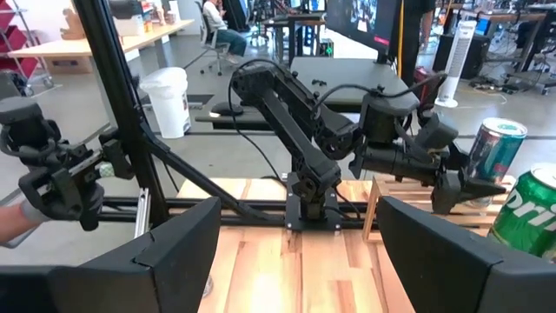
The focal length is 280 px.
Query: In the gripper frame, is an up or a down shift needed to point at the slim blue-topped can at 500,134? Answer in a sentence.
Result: For pointing at the slim blue-topped can at 500,134, the required vertical shift in the gripper frame is down.
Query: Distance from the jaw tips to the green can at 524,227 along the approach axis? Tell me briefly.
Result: The green can at 524,227: 18.1 centimeters.
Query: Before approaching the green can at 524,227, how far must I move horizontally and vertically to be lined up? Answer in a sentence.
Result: 28.0 centimeters to the right and 13.4 centimeters down should do it.
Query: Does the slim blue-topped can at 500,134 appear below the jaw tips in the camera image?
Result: No.
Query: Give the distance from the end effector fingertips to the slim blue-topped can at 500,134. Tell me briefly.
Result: 40.3 centimeters, roughly.
